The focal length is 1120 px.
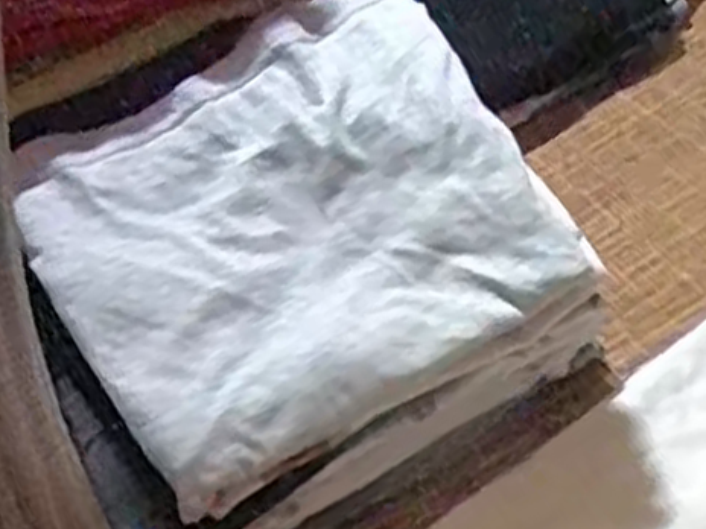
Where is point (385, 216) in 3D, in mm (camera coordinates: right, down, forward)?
(15, -23, 525)

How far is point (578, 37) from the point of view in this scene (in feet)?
2.536

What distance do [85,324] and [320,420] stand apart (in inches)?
4.30

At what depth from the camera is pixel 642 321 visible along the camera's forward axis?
0.654 m

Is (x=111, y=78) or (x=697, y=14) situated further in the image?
(x=697, y=14)

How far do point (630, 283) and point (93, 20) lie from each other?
1.136ft

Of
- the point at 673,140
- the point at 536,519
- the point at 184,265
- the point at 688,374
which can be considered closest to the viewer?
the point at 184,265

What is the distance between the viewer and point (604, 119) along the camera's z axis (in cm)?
75.4

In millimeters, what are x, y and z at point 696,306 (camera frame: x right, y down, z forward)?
(197, 24, 660)

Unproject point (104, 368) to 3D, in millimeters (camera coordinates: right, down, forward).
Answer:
(-107, 45, 478)

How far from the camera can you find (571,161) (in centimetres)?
73.0

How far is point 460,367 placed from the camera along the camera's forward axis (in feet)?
1.704

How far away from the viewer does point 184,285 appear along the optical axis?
1.617ft

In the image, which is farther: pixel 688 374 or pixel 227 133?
pixel 688 374

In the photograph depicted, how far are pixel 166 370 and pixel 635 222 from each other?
13.58 inches

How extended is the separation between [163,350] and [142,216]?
0.071m

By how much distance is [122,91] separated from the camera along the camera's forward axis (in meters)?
0.571

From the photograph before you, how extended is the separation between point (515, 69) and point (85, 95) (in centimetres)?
31.9

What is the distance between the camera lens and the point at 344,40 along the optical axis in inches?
21.94

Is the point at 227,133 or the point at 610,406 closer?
the point at 227,133

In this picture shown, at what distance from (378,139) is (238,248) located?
87mm

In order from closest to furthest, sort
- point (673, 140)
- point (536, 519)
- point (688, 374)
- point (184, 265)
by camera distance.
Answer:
point (184, 265) < point (536, 519) < point (688, 374) < point (673, 140)

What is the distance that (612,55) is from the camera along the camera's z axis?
77.4 cm
